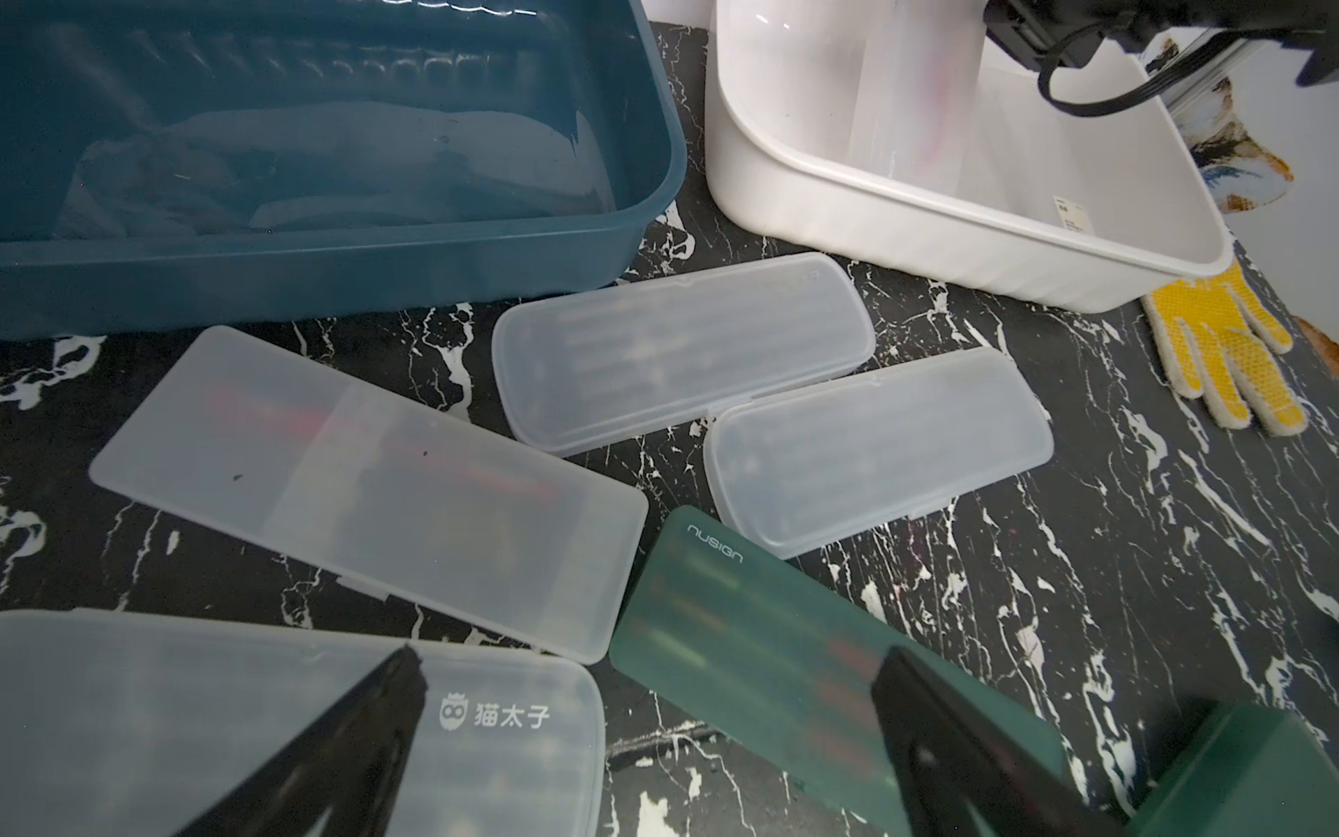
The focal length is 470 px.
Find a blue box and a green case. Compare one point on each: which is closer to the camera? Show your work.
Blue box: pixel (258, 158), depth ≈ 24.5 cm
Green case: pixel (736, 637), depth ≈ 19.5 cm
Compare the depths: 19.5 < 24.5
Closer: green case
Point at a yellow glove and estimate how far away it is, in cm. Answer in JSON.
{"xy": [1188, 329], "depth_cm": 36.4}
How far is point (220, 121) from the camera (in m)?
0.248
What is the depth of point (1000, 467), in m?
0.265
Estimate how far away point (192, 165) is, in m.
0.235
